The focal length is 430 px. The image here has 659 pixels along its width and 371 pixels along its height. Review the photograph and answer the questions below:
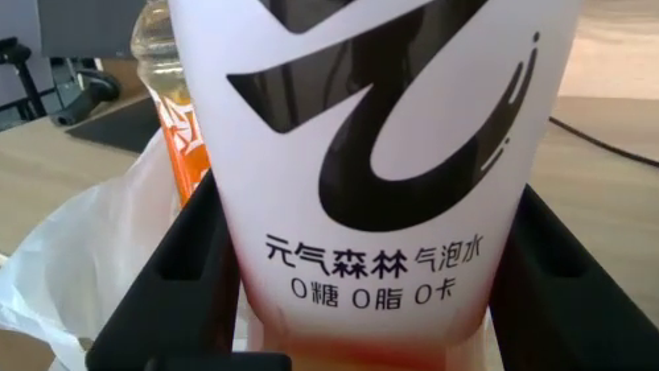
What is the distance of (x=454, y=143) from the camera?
0.060 metres

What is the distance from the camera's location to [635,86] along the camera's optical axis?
514 millimetres

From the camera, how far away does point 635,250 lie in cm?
29.3

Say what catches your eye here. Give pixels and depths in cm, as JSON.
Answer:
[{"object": "gripped bottle", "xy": [374, 127], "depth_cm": 5.8}]

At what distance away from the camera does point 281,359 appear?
0.064 meters

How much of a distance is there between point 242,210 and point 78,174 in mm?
534

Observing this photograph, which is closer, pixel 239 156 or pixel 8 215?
pixel 239 156

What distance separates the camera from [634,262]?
0.283 meters

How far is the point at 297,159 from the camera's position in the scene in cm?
6.2

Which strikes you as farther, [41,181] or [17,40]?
[17,40]

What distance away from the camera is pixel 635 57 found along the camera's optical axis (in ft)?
1.640

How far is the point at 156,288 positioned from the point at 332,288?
0.031 m

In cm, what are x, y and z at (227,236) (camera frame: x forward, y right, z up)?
(9.1, -2.1, -1.1)

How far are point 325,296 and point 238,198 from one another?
2.3 cm

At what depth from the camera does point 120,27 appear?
0.580 metres

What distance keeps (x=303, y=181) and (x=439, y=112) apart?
0.022m

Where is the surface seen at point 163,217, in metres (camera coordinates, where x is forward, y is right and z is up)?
(0.321, -0.123, -0.023)

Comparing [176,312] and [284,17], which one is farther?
[176,312]
